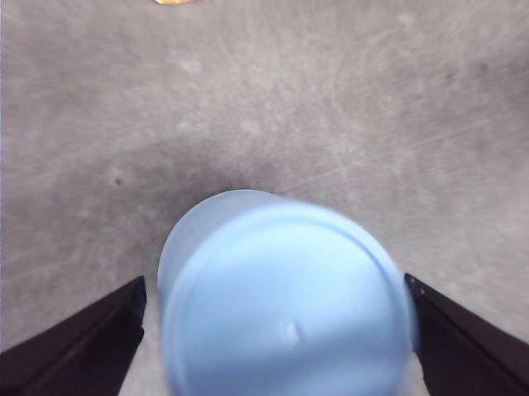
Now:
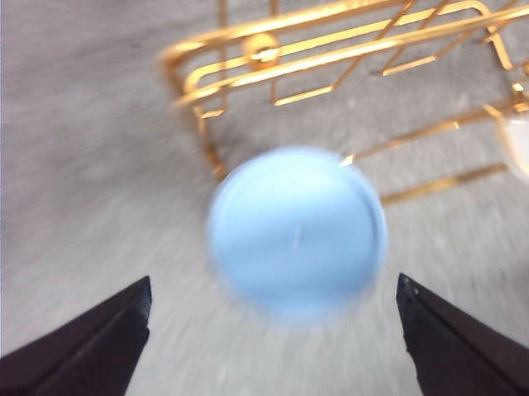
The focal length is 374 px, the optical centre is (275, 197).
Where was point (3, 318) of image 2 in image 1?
out of view
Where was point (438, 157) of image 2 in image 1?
out of view
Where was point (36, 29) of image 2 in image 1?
out of view
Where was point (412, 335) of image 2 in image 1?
on the gripper
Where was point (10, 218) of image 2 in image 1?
out of view
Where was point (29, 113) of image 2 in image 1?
out of view
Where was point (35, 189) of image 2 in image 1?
out of view
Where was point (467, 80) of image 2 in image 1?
out of view
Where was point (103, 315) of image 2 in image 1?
on the gripper
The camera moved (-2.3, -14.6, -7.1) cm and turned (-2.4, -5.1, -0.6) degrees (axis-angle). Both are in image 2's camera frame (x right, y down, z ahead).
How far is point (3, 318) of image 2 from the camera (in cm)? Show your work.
Same point in image 1: out of view, so can't triangulate
Depth ≈ 25.2 cm
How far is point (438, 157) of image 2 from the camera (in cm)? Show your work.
Same point in image 1: out of view, so can't triangulate
Depth ≈ 28.0 cm
